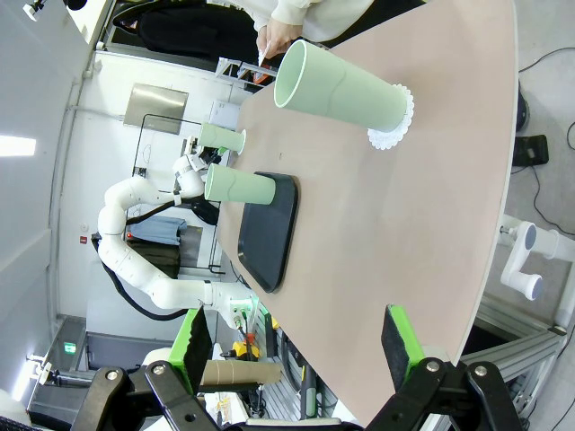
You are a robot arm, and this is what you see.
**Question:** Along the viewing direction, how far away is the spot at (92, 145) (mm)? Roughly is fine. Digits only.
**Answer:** 3824

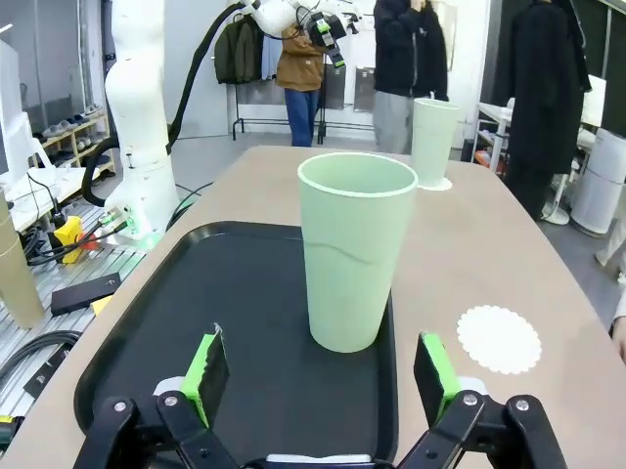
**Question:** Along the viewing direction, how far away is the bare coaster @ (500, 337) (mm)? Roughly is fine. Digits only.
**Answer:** 325

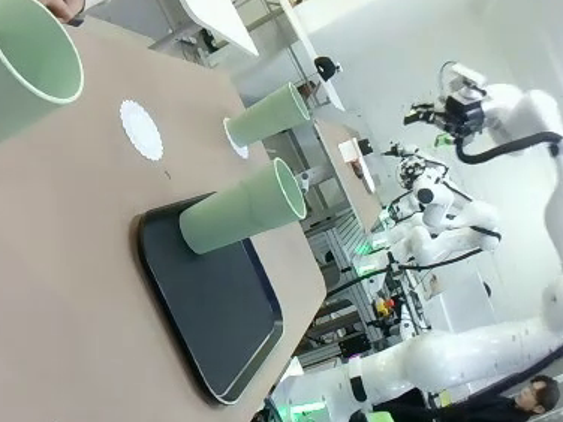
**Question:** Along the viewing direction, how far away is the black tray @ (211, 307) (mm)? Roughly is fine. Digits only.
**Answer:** 719

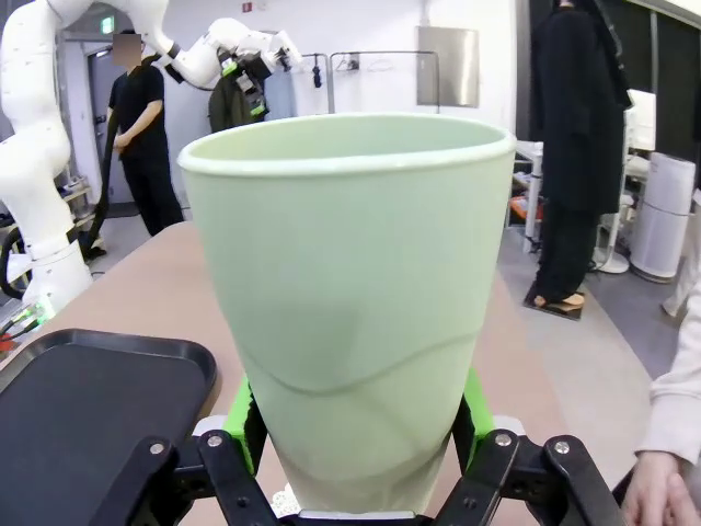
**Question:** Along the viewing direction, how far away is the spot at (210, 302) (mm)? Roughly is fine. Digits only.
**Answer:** 460

